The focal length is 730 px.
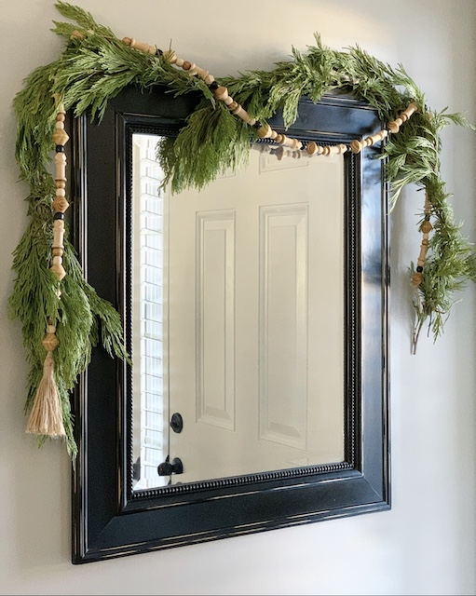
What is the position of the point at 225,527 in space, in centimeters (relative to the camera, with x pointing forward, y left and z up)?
(129, 2, -40)

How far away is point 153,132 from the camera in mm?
1206

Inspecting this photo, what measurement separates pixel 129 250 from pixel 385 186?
0.55 metres

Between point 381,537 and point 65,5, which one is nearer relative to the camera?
point 65,5

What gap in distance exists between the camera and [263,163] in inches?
51.8

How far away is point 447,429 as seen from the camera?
5.23ft

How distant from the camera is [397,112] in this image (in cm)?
143

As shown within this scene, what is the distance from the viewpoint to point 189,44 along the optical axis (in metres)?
1.26

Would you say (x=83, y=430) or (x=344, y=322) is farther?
(x=344, y=322)

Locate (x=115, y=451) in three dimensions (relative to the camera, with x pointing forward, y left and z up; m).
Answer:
(1.19, 0.20, -0.25)

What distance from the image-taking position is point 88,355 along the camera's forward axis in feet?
3.75

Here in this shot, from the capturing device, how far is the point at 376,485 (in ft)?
4.79

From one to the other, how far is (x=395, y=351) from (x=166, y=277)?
539mm

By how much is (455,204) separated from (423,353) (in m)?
0.33

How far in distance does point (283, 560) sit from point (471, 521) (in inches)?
19.9

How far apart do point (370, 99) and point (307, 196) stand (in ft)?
0.74

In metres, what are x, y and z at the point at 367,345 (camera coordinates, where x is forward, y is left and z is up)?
(1.44, -0.25, -0.09)

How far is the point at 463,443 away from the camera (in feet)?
5.32

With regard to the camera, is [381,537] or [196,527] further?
[381,537]

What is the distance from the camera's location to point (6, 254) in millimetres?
1137

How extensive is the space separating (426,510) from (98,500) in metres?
0.75
